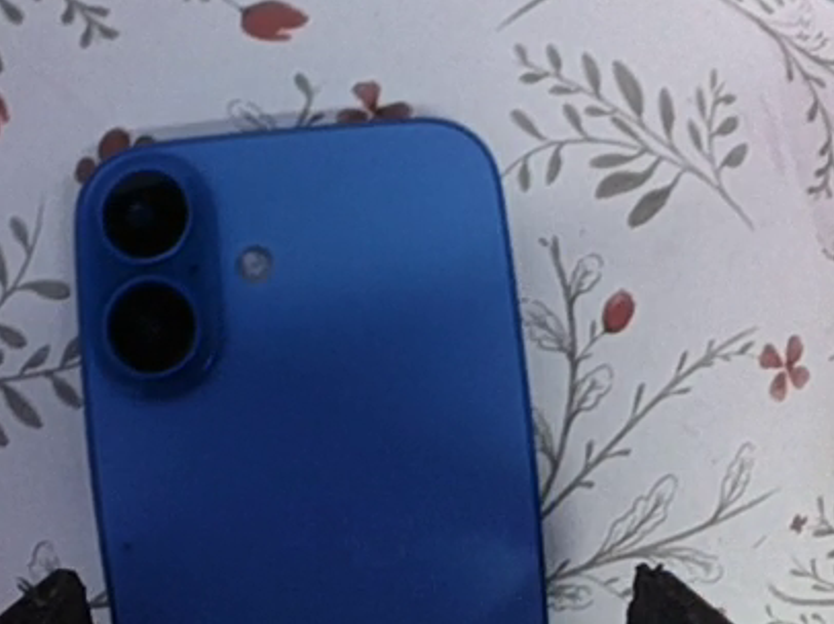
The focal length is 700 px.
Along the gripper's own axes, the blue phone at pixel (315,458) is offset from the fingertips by 1 centimeter to the left, 1 centimeter up and 2 centimeters forward.
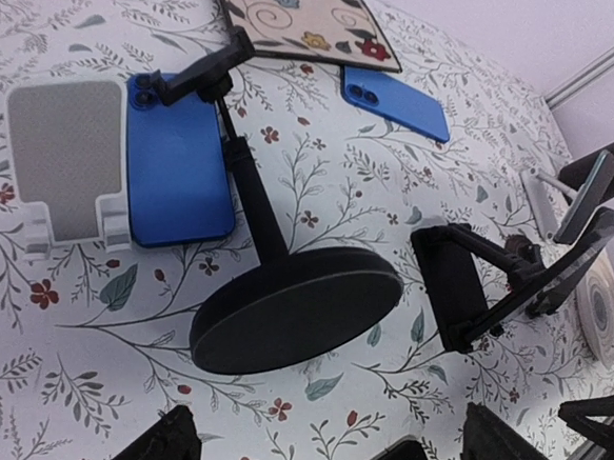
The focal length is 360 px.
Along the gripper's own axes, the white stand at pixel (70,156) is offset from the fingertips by 13 centimeters to the left, 7 centimeters up and 9 centimeters forward.
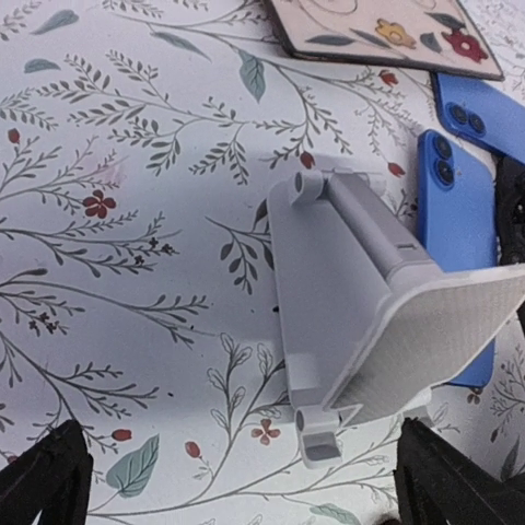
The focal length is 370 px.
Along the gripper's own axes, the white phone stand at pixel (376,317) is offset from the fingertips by 3 centimeters to the right, 4 centimeters up and 1 centimeter forward.
